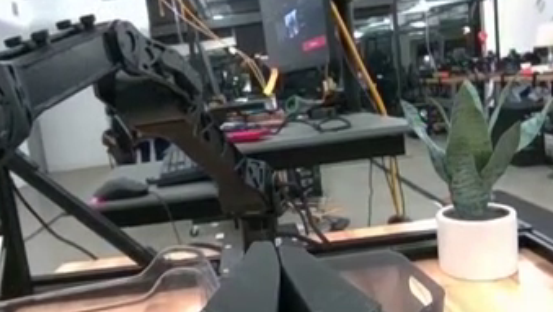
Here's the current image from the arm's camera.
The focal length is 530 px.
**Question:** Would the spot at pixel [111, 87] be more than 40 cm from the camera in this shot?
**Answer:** Yes

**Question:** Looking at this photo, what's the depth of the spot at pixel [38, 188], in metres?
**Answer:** 0.689 m

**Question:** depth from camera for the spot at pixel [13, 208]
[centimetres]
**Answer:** 68.0 cm

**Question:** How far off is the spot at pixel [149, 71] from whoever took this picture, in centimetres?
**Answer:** 47.1 cm

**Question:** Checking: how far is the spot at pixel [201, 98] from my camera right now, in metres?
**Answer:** 0.555 m

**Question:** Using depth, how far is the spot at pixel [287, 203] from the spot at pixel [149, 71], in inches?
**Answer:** 15.5 in

